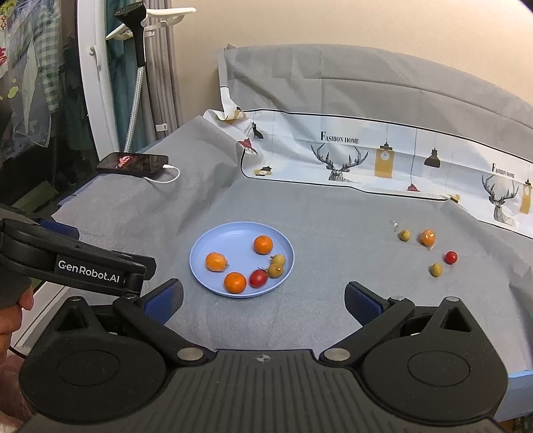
Question: If this image were shown on a transparent display and viewed from its front, is the red tomato near x=258, y=278 to the right or left of the phone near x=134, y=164?
Answer: right

Question: Is there more horizontal room between the phone and the left edge of the photo than between it and the right edge?
Answer: no

Question: To grab the cherry tomato near x=450, y=257 from the side while staying clear of the red tomato near x=258, y=278, approach from its left or right side, camera's view?
Answer: right

Question: Is the list [the green fruit near x=278, y=259, the cherry tomato near x=450, y=257] already sorted by image x from largest to smallest, with x growing rightward?
Answer: no

Question: If each object's y is its pixel distance from the top edge of the image, which is nearer zero, the red tomato near x=258, y=278 or the phone?
Answer: the phone

